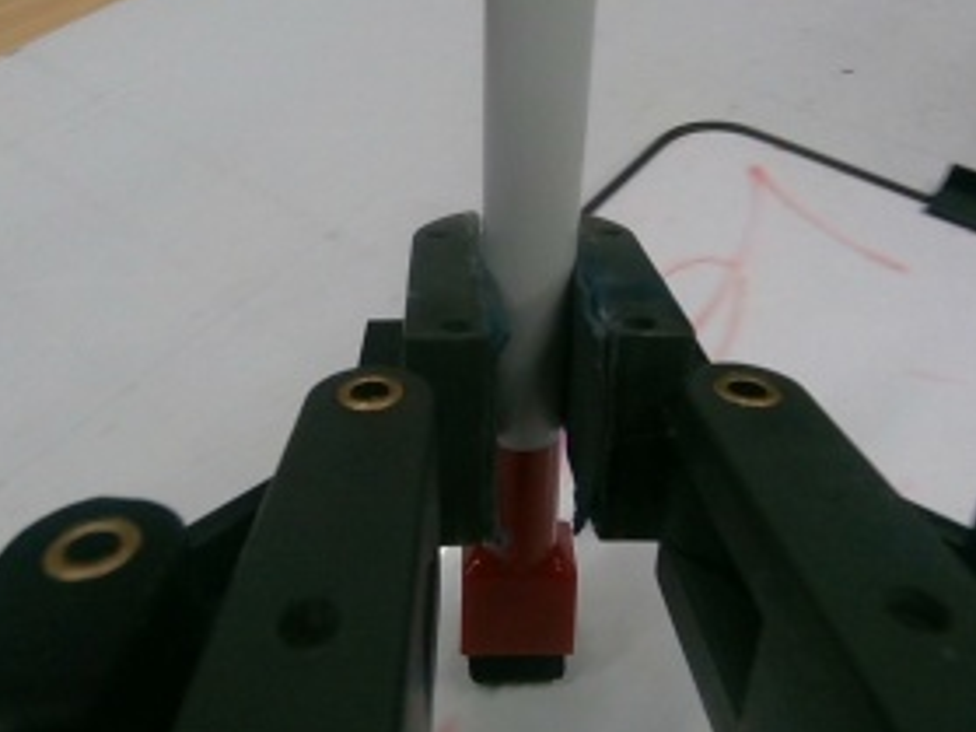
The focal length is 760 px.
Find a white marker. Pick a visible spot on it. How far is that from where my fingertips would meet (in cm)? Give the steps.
Where the fingertips would meet: at (509, 296), depth ≈ 10.8 cm
White marker: at (522, 57), depth ≈ 7.9 cm
Ahead = object depth − fingertip depth = 7.9 − 10.8 = -2.9 cm
Right of the fingertips ≈ 0.0 cm
Down from the fingertips ≈ -2.4 cm
Distance = √(ahead² + right² + down²) = √((-2.9)² + 0.0² + (-2.4)²) = 3.8 cm
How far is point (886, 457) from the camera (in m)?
0.140
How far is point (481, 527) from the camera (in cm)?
8.0
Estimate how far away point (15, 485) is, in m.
0.145
